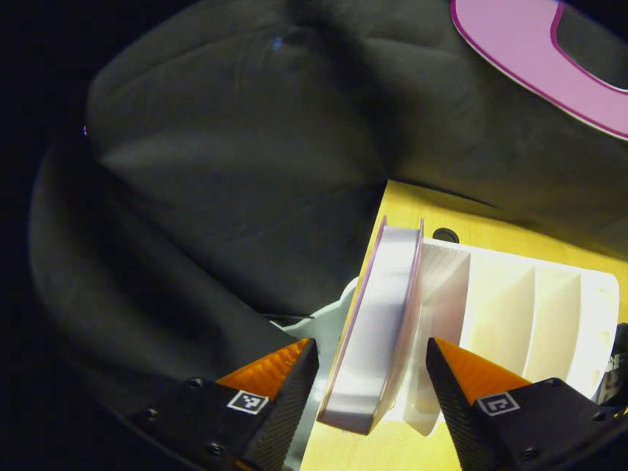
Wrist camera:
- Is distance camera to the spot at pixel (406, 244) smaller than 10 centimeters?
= no
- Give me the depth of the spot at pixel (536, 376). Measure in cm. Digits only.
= 14.8
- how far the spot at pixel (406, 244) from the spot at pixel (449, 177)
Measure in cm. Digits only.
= 30.0
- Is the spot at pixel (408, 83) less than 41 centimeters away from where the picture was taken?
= yes
